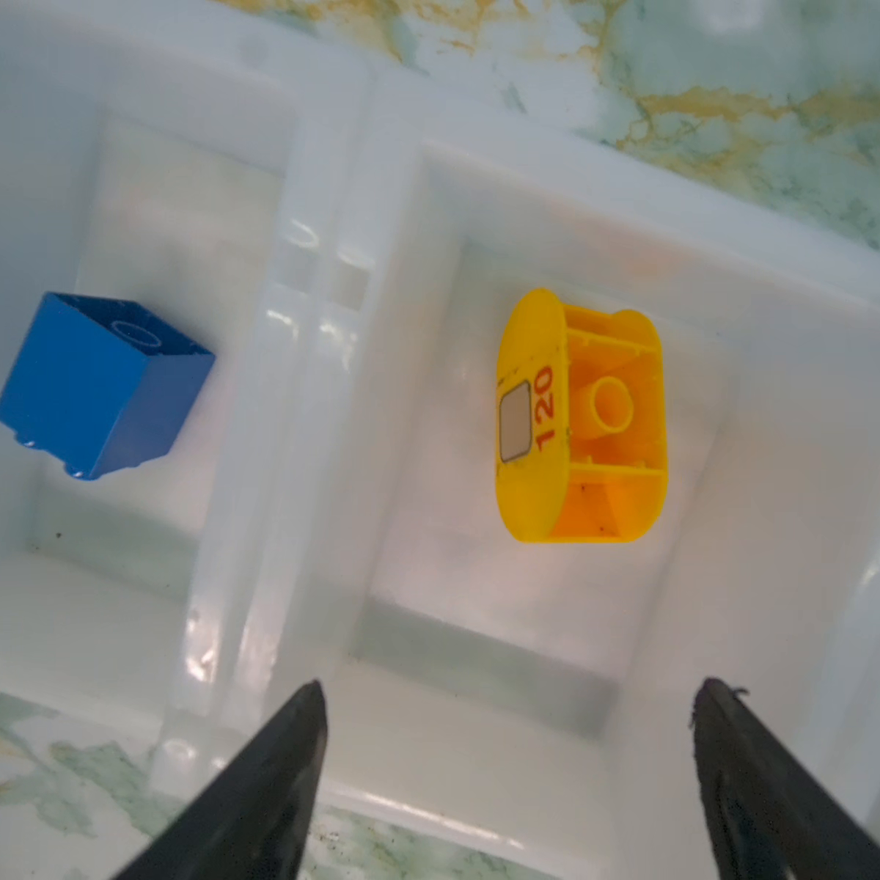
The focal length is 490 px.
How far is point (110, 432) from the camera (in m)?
0.138
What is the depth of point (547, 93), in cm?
15.5
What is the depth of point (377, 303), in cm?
8.8
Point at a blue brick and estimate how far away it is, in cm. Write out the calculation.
Position in the image: (105, 380)
Opposite edges: (62, 461), (140, 305)
Apparent span = √((140 - 62)² + (461 - 305)²) = 174 px
True span ≈ 5.1 cm
Distance from the camera = focal length × true span / apparent span = 490 × 5.1 / 174 = 14.4 cm
